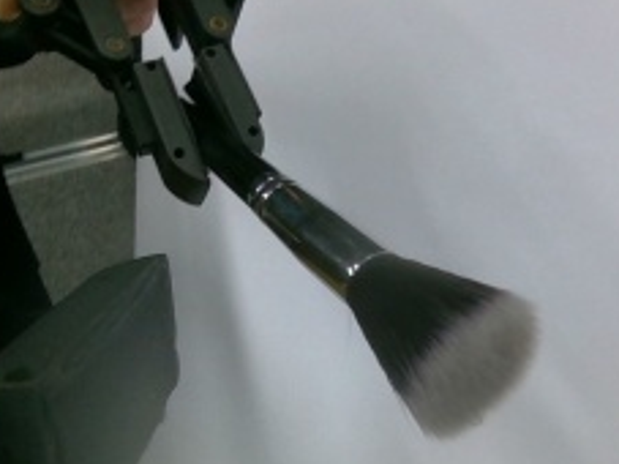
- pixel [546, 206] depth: 27.7 cm
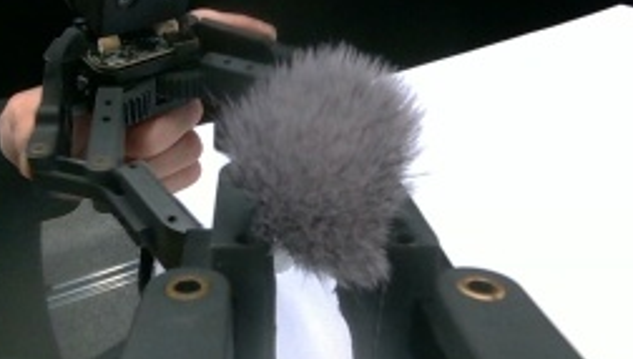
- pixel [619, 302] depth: 29.2 cm
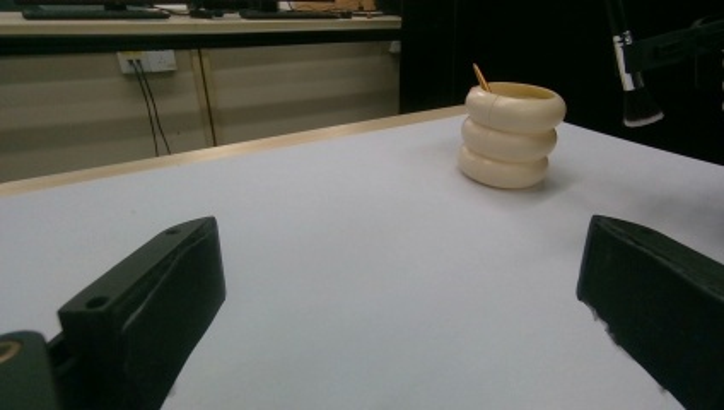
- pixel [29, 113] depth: 115.0 cm
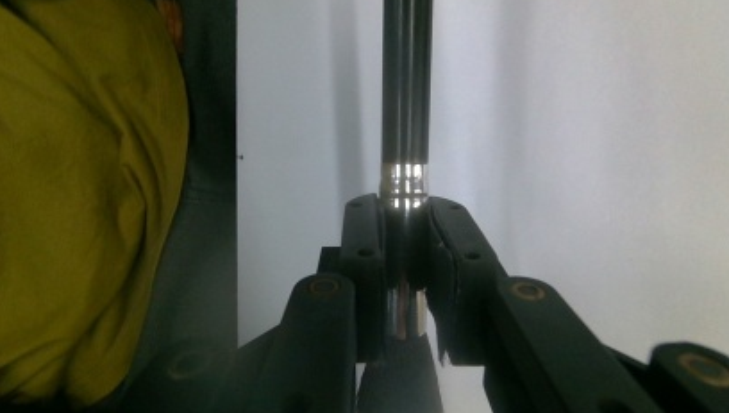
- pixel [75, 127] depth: 23.5 cm
